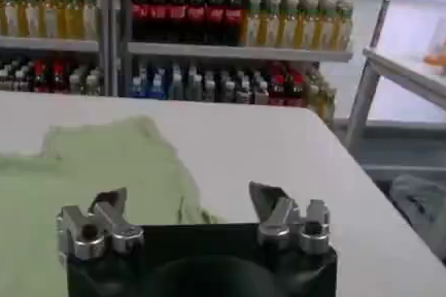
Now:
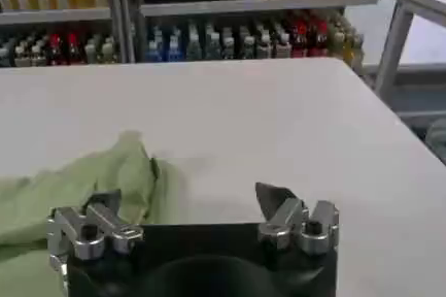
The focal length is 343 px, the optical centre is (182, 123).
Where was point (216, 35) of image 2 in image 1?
[199, 77]
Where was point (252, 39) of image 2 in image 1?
[233, 84]
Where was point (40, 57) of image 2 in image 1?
[23, 82]
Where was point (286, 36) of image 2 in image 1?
[265, 84]
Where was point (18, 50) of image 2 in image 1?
[1, 73]
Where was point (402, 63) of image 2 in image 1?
[368, 119]
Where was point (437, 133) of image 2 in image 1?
[400, 188]
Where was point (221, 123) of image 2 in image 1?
[201, 161]
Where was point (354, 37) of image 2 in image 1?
[327, 91]
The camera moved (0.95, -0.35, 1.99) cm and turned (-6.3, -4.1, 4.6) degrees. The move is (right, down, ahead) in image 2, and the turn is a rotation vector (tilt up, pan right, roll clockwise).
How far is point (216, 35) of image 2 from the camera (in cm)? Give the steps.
Match in image 1: (199, 77)
Lens distortion: small
Corrected for the turn = (199, 77) rotated by (6.3, 4.1, -4.6) degrees = (219, 35)
Disparity in x = 219 - 216 = 3 px, too small to triangulate
Depth by eye ≈ 133.0 cm
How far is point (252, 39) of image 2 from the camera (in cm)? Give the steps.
Match in image 1: (233, 84)
Lens distortion: small
Corrected for the turn = (233, 84) rotated by (6.3, 4.1, -4.6) degrees = (255, 39)
Disparity in x = 255 - 252 = 3 px, too small to triangulate
Depth by eye ≈ 133.0 cm
